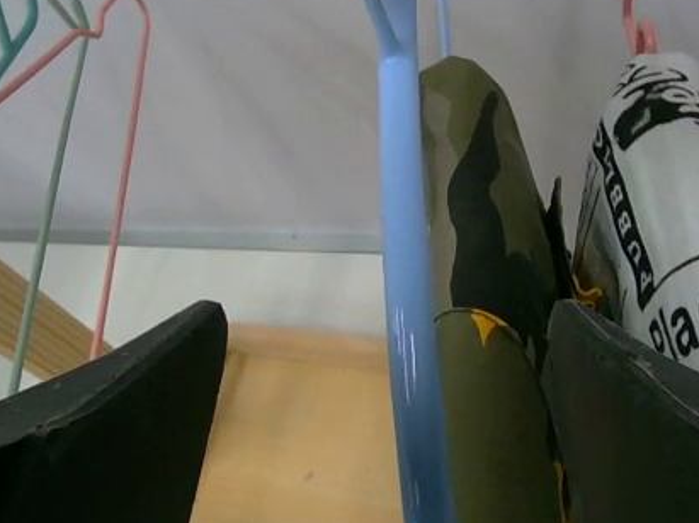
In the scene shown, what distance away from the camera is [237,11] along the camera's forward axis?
1.761ft

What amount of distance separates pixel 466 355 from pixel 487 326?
0.046 feet

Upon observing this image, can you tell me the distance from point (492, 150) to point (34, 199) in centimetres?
77.3

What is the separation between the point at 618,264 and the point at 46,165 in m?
0.727

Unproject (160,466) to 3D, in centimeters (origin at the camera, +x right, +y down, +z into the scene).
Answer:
(-3.0, 3.3, 11.3)

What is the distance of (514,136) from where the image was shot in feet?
1.018

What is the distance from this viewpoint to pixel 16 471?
71 millimetres

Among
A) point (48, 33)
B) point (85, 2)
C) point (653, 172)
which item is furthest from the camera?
point (48, 33)

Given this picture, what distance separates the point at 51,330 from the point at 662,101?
436mm

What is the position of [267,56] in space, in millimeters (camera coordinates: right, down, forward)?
(-70, -178, 574)

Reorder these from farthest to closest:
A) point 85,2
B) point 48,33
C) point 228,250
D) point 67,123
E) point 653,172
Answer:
point 228,250 → point 67,123 → point 48,33 → point 85,2 → point 653,172

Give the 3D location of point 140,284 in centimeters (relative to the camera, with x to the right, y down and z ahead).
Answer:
(-25.7, 2.7, 84.9)

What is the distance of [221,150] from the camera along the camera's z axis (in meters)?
0.711

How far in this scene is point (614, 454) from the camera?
104 millimetres

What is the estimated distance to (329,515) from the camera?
61.7 centimetres

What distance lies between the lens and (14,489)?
0.071 meters

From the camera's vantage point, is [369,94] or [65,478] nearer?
[65,478]

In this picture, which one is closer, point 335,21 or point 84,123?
point 335,21

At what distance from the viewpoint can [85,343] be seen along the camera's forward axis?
1.736 feet

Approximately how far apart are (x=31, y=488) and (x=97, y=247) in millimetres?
885

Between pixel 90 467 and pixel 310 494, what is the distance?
0.577 m

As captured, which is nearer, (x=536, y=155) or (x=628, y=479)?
(x=628, y=479)

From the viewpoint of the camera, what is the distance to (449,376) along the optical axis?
238 millimetres
